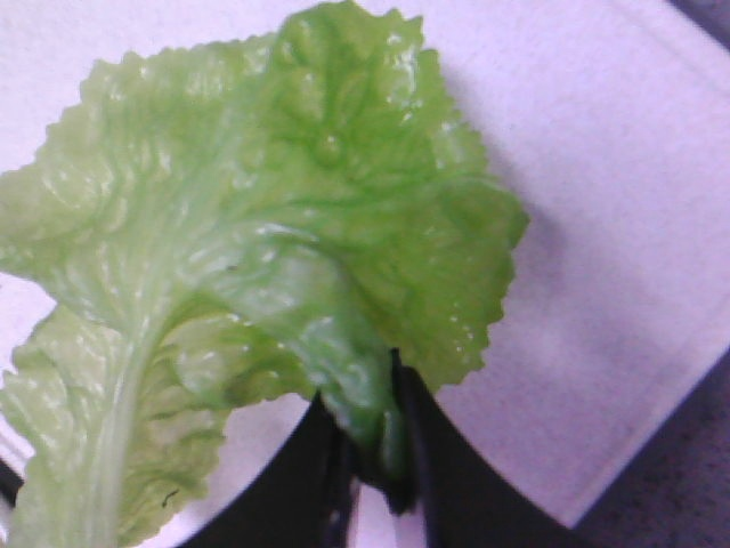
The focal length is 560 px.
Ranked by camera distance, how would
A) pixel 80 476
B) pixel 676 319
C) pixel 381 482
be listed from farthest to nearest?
1. pixel 676 319
2. pixel 80 476
3. pixel 381 482

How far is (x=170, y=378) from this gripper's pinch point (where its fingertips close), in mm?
44

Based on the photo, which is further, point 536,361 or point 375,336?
point 536,361

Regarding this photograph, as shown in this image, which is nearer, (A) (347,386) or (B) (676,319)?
(A) (347,386)

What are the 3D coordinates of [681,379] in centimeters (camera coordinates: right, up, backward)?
(9.5, -3.5, -16.9)

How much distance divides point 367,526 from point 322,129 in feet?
0.270

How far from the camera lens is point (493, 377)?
0.171 m

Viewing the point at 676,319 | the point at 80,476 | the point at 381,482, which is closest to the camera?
the point at 381,482

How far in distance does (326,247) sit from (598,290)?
0.314ft

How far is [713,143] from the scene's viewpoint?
171mm

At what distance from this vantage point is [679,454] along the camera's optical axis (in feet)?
0.575

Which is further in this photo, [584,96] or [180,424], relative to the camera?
[584,96]

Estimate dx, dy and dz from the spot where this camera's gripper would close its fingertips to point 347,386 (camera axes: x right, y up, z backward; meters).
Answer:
(-0.005, 0.010, 0.018)

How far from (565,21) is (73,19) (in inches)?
5.99

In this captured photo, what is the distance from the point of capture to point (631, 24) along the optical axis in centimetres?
17.3

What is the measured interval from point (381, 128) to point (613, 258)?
0.084 m

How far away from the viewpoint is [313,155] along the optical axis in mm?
125

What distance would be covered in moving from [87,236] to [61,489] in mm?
53

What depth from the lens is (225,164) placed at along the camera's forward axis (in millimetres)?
121

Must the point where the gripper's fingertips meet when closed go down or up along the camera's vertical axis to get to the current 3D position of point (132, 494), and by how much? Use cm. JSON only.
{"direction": "down", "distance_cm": 1.9}

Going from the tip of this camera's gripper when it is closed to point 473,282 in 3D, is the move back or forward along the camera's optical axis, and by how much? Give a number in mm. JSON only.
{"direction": "forward", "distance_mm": 19}

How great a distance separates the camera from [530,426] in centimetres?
17.0

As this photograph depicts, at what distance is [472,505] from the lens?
0.069m

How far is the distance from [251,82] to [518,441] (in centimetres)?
12.6

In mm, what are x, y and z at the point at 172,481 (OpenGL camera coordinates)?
(-43, -50, -129)

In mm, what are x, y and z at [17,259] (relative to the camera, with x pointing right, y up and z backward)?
(-77, 0, -127)

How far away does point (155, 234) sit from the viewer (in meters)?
0.120
